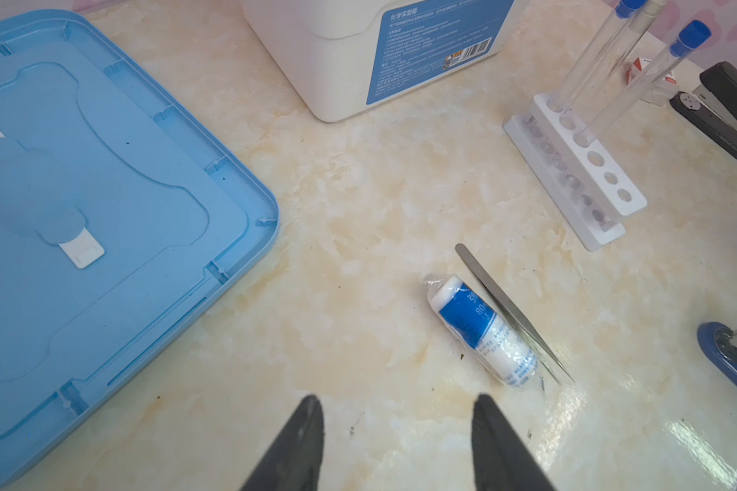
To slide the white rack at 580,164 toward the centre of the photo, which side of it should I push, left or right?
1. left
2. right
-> 2
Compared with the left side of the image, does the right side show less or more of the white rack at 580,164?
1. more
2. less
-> 1
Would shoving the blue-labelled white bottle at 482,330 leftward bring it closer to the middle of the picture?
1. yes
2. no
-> 1
